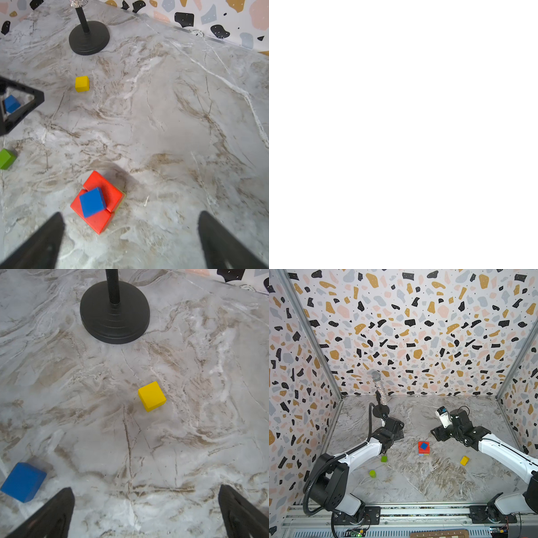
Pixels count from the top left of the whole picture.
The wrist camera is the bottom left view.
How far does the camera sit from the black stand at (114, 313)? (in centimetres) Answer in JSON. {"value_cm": 23.9}
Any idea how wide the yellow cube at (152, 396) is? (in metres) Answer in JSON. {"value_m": 0.032}
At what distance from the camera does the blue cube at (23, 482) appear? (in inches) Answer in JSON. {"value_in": 6.5}
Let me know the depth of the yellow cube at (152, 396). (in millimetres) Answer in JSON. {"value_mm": 209}
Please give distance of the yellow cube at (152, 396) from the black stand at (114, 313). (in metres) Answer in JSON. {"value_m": 0.142}
